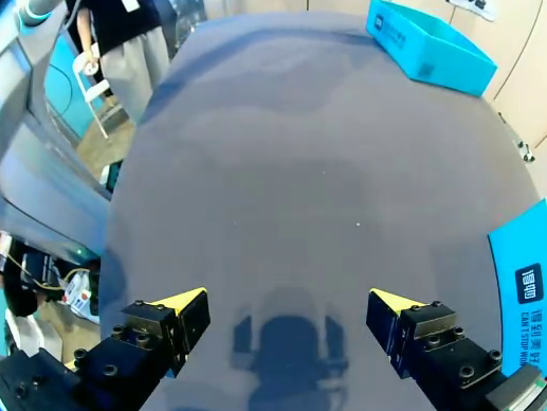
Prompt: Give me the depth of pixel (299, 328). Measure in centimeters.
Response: 22.6 cm

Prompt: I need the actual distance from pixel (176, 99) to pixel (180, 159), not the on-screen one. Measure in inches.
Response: 7.5 in

